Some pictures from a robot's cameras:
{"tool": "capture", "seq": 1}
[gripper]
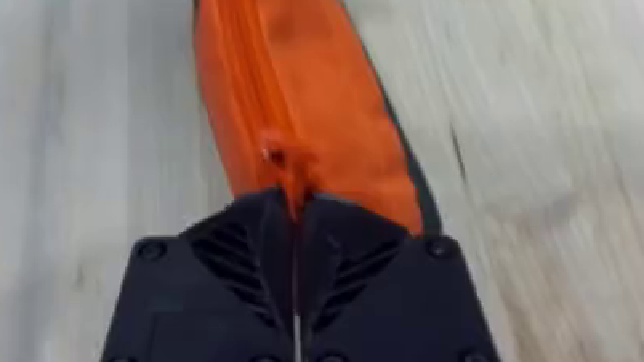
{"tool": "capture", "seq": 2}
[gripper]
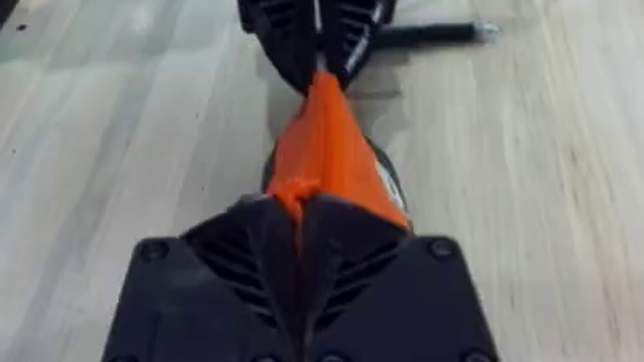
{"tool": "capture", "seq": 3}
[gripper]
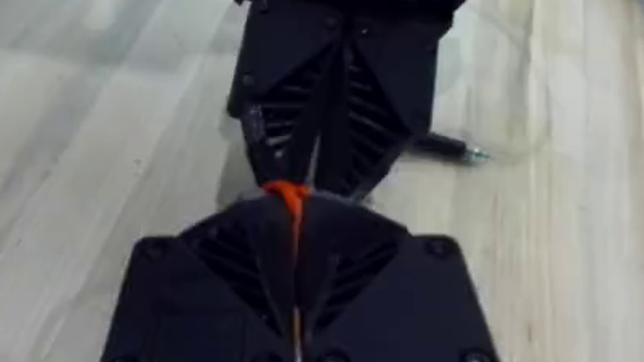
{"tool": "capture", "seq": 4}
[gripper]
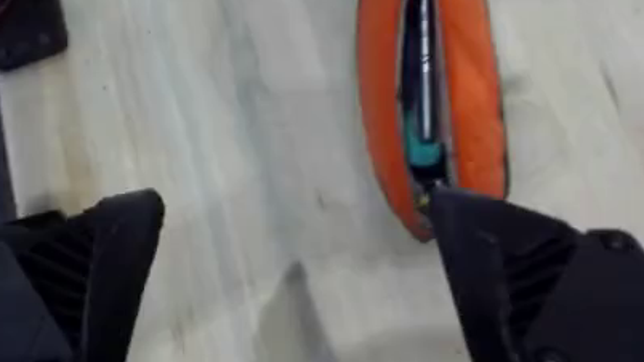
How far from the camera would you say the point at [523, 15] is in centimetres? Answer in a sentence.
Relative to the camera, the point at [523, 15] sits at a depth of 41.7 centimetres.
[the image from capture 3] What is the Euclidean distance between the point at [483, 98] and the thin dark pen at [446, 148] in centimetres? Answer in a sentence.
The 3D distance between the point at [483, 98] and the thin dark pen at [446, 148] comes to 6.5 centimetres.
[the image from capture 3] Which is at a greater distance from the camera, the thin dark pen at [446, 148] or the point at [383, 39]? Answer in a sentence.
Between the thin dark pen at [446, 148] and the point at [383, 39], the greater distance from the camera belongs to the thin dark pen at [446, 148].
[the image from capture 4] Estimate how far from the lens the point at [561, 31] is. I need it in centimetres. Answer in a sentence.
In camera coordinates, the point at [561, 31] has a depth of 41.2 centimetres.
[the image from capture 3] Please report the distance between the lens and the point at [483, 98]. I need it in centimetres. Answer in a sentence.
The distance between the lens and the point at [483, 98] is 42.5 centimetres.
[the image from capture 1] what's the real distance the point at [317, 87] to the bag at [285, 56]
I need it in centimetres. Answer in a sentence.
The point at [317, 87] and the bag at [285, 56] sit about 1.8 centimetres from each other.
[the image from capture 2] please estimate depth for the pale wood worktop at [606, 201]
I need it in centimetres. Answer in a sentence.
The z-distance from the camera to the pale wood worktop at [606, 201] is 34.2 centimetres.
